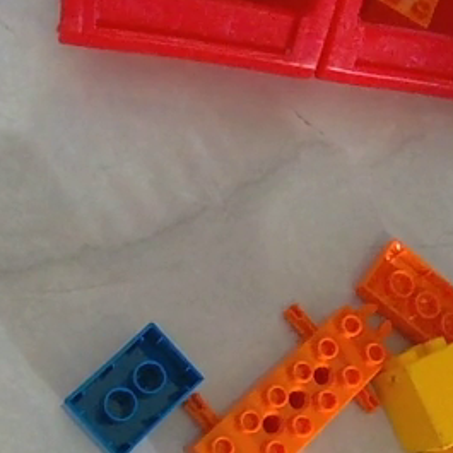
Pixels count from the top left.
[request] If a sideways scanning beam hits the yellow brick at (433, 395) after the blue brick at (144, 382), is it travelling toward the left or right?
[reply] right
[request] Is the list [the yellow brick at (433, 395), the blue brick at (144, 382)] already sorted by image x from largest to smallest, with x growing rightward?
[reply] yes
